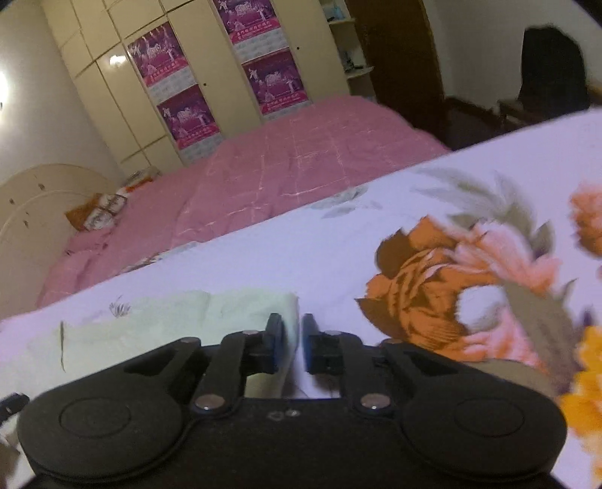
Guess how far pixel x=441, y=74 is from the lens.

2.18 meters.

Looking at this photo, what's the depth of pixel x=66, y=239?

It's 1.27 meters away.

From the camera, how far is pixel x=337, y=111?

It's about 1.41 meters away.

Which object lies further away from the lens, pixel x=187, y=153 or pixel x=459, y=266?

Pixel x=187, y=153 is deeper.

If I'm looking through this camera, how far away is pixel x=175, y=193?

It's roughly 1.31 meters from the lens.

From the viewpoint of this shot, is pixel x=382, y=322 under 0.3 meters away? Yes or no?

yes

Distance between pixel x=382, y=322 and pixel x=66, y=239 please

It comes to 1.82 meters.

